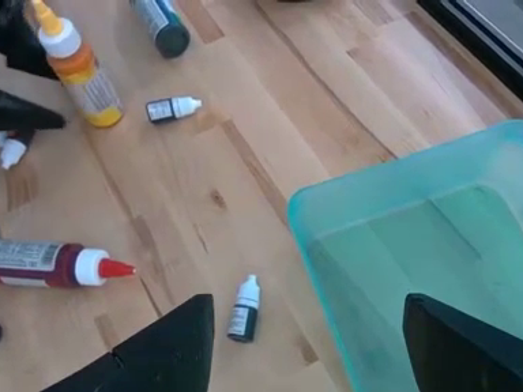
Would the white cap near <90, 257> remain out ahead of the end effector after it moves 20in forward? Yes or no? no
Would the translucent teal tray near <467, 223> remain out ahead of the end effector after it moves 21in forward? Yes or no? no
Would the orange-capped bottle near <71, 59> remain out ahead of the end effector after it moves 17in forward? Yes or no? no
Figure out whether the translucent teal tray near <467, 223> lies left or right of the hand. right
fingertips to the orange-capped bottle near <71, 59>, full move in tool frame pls 0.171m to the left, 0.070m up, 0.273m forward
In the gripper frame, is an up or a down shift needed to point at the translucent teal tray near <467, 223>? down
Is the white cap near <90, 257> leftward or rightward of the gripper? left
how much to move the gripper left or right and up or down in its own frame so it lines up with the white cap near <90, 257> 0.150m to the left, 0.069m down
